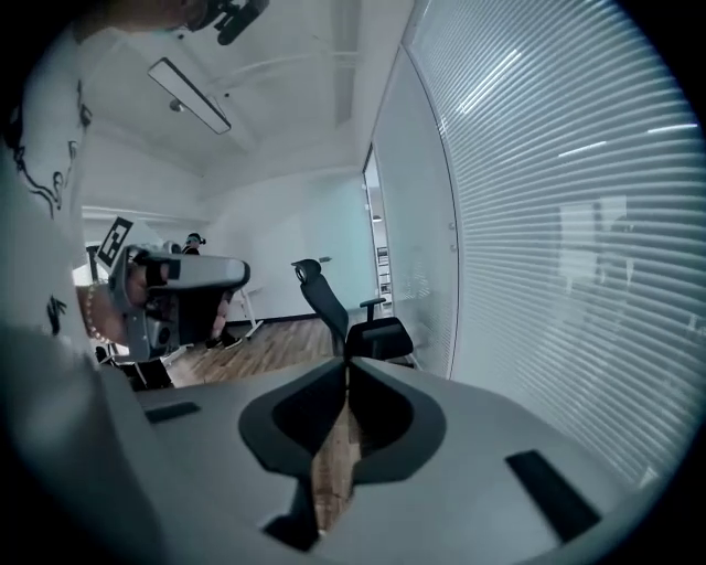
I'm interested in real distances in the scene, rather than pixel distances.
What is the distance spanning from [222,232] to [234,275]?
11.341 ft

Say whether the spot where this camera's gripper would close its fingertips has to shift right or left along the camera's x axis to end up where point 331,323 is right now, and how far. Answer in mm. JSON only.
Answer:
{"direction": "left", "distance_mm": 128}

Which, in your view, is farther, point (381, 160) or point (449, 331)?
point (381, 160)

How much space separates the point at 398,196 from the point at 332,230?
159.2 cm

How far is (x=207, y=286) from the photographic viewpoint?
5.38 inches

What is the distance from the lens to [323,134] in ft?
7.876

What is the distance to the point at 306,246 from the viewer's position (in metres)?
2.735

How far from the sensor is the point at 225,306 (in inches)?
6.79

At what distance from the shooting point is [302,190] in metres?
2.565

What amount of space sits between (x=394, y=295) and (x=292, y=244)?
188.7 cm

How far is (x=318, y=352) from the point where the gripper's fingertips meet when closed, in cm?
207.5

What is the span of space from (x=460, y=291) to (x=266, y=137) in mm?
3762

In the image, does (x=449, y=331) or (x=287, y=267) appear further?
(x=287, y=267)

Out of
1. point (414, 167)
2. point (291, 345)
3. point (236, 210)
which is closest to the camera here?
point (414, 167)

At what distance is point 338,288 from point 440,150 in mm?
2505

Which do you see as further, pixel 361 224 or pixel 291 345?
pixel 361 224

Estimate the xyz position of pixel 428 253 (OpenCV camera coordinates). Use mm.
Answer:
(483, -152, 979)

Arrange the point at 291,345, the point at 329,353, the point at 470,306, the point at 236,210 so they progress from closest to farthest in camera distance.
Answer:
the point at 470,306 → the point at 329,353 → the point at 291,345 → the point at 236,210

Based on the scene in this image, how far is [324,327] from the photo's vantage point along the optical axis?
2653 mm

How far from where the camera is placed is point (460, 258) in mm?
675

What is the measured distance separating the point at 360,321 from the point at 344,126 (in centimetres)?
345.7

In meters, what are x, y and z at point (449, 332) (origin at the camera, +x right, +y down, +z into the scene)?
(0.546, 0.309, 0.821)

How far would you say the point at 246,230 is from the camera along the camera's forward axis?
2.618 meters

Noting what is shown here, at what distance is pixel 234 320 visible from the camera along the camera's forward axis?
287.7 cm

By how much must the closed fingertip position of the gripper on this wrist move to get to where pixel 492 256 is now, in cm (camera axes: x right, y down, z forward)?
(51.5, -12.8, 38.3)

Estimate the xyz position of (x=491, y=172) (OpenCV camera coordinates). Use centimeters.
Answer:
(47.4, -35.6, 40.5)

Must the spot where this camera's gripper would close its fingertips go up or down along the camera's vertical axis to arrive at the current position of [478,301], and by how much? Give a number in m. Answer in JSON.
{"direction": "down", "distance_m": 0.048}
